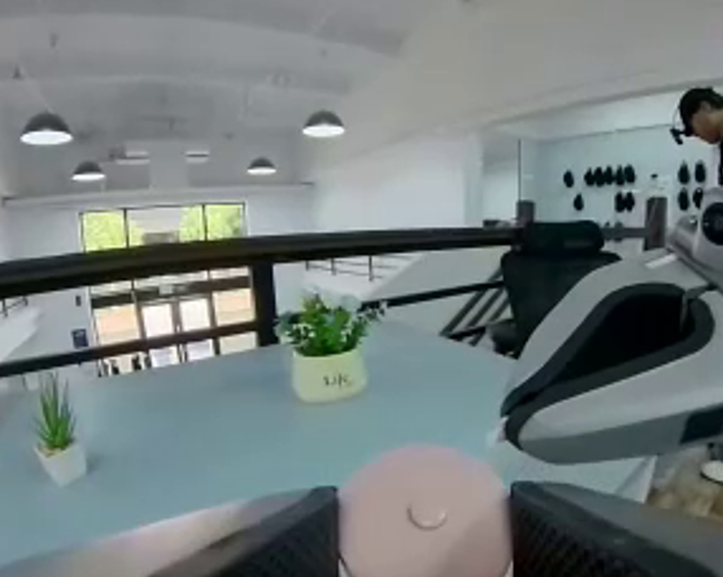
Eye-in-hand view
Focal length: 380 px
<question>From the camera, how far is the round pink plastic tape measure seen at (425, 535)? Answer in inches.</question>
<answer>Close to 3.3 inches.</answer>
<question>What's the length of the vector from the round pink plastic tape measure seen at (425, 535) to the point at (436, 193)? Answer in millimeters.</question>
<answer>Straight line: 5173 millimeters.</answer>
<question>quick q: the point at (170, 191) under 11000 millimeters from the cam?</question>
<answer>yep</answer>
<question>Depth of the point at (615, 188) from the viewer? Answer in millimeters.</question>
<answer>About 4408 millimeters from the camera.</answer>
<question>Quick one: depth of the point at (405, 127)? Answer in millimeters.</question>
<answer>Roughly 5120 millimeters.</answer>
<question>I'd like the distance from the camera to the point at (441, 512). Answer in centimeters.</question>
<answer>Somewhere near 8.8 centimeters.</answer>
